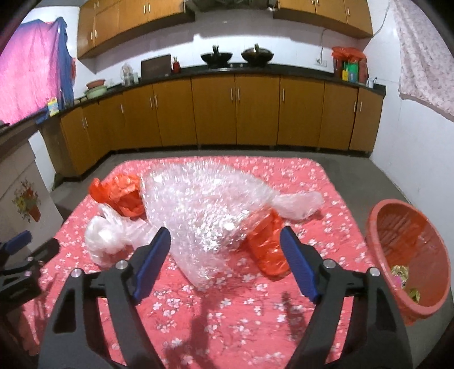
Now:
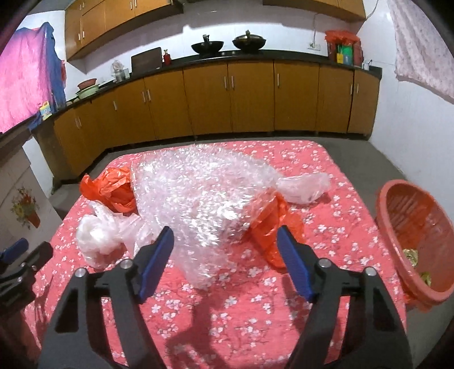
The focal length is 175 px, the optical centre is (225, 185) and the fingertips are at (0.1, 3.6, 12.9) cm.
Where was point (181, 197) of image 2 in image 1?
[188, 208]
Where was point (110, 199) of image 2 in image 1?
[118, 203]
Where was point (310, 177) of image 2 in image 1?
[305, 196]
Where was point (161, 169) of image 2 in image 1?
[169, 181]
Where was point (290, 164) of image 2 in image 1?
[287, 182]
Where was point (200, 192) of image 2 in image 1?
[205, 205]
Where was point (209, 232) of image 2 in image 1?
[211, 239]
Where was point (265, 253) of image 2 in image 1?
[259, 262]
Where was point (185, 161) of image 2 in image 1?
[192, 175]
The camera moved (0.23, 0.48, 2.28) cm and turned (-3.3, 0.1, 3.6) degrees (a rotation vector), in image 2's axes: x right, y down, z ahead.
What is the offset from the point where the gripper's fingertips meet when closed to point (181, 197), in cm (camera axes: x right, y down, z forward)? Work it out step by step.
Match in image 1: (188, 208)
Lens distortion: small
Without the rotation = (188, 208) rotated by (3.3, -0.1, -3.6) degrees = (189, 200)
Disparity in x = 189 - 181 = 8 px, too small to triangulate
Depth by eye ~ 14.2 cm
Right of the camera = (x - centre x) * depth / focal length = (181 - 225) * 14.2 / 175 = -3.6 cm
Down from the camera = (y - centre y) * depth / focal length = (197 - 185) * 14.2 / 175 = 1.0 cm
From the fingertips = (right, down, depth) - fingertips = (-3.6, 1.0, 14.2) - (0.1, 3.6, 12.9) = (-3.7, -2.6, 1.3) cm
If I closed now, would that point be between the fingertips? no
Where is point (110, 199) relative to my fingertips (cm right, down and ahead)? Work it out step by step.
Match in image 1: (118, 203)
Lens distortion: too large to triangulate
Depth by eye ~ 21.7 cm
Right of the camera ~ -17.1 cm
Down from the camera ~ 2.1 cm
From the fingertips = (right, down, depth) - fingertips = (-17.1, 2.1, 21.7) - (0.1, 3.6, 12.9) = (-17.2, -1.5, 8.8) cm
If I closed now, would that point be between the fingertips? no
